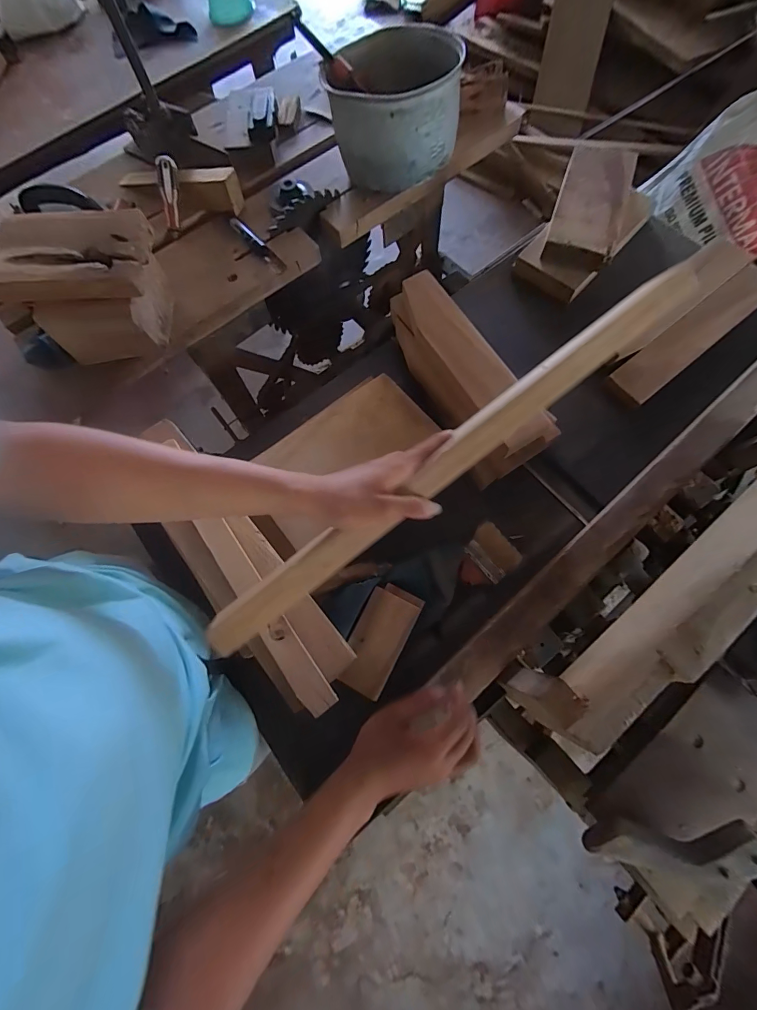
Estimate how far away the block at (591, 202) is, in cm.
73.3
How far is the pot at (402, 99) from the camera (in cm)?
69.1
